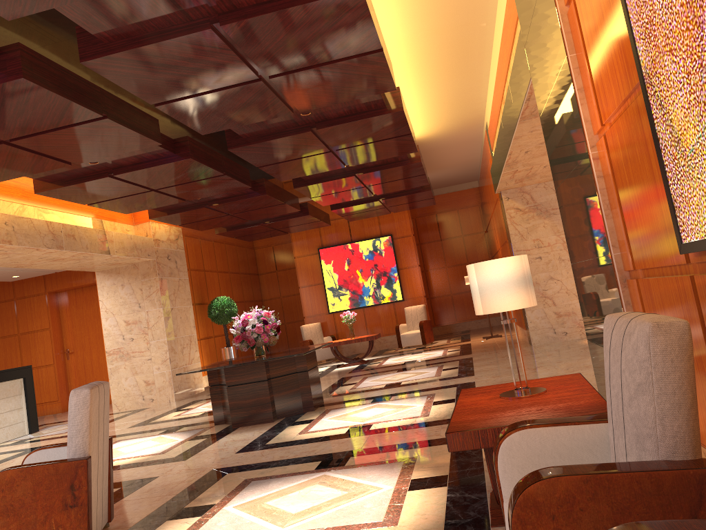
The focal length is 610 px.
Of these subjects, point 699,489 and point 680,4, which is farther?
point 680,4

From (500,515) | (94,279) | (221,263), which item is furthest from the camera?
(221,263)

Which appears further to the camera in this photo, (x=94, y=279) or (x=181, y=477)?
(x=94, y=279)

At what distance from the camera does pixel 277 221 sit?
43.5 ft

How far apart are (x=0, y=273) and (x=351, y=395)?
7516mm

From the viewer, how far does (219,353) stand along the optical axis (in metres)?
14.7

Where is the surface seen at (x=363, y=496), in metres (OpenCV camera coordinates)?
(0.07, 1.58, 3.76)

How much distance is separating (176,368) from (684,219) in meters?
10.9

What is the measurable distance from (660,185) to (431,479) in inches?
90.8

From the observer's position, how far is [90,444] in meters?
3.57

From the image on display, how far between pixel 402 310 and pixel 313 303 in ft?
7.74

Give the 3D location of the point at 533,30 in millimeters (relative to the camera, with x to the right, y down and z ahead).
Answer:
(1318, -1532, 4450)

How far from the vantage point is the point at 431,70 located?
8409 mm

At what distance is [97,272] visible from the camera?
12.0 metres

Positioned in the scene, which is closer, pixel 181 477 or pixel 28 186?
pixel 181 477

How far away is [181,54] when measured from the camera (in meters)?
4.69

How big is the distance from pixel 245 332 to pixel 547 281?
5481 mm

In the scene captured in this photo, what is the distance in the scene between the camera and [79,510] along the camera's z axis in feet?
11.2

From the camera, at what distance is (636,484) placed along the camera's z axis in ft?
5.37

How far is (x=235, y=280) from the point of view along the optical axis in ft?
54.6

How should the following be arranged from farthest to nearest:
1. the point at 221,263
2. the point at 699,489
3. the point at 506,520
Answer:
1. the point at 221,263
2. the point at 506,520
3. the point at 699,489

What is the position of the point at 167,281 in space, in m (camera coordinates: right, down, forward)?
(-3.69, 0.81, 12.13)

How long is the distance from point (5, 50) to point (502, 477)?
464 cm
